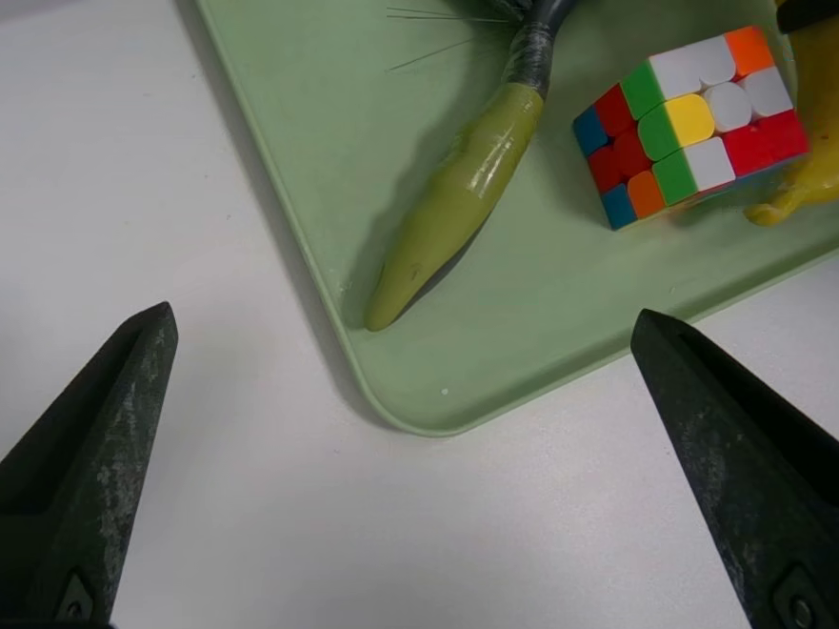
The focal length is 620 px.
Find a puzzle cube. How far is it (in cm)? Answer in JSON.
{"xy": [692, 125], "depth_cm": 22.7}
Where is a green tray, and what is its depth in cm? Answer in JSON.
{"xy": [523, 322], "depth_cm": 26.8}
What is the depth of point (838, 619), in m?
0.071
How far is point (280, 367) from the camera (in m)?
0.250
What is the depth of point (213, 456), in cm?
24.2
